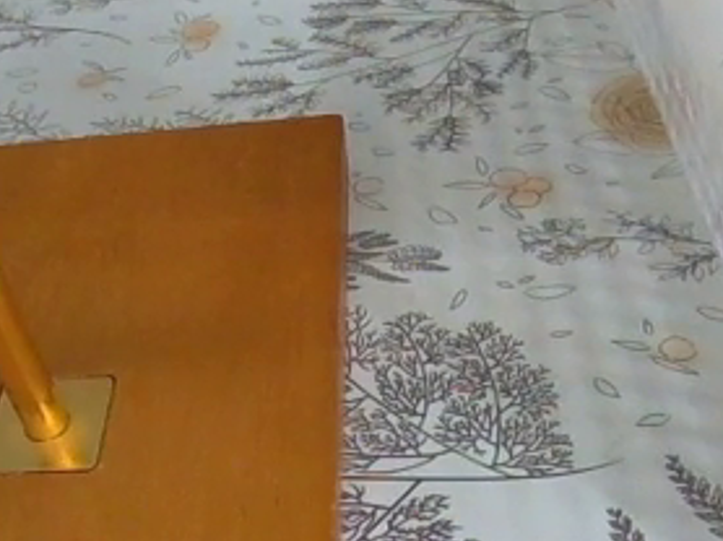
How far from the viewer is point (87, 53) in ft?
1.160

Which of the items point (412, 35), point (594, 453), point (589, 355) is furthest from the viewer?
point (412, 35)

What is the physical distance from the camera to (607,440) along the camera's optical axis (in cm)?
20.9

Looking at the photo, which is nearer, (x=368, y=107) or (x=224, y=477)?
(x=224, y=477)

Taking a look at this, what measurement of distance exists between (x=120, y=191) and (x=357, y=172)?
0.217 feet

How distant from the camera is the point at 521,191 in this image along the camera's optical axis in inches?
10.76

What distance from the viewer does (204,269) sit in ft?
0.770

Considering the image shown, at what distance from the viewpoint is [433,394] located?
0.222 meters

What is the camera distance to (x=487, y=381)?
0.733 feet

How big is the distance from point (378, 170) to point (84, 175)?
0.080 meters

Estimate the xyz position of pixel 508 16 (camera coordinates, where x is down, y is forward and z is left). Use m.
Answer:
(-0.080, 0.343, -0.046)

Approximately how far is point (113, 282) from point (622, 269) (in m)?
0.119

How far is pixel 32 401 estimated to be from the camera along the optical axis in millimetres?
192

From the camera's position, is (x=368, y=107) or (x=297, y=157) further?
(x=368, y=107)

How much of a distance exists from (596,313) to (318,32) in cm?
15.6

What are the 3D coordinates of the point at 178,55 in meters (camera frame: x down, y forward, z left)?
(-0.072, 0.345, 0.062)

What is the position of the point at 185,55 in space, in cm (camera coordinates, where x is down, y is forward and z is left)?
(-7.1, 34.5, 5.9)

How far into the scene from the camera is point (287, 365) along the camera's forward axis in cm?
21.1

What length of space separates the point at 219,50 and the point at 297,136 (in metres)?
0.087

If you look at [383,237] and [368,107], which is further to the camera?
[368,107]

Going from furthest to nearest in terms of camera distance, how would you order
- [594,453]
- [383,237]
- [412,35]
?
[412,35] → [383,237] → [594,453]

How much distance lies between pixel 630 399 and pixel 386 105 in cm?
12.9

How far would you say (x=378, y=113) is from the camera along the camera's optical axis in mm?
307
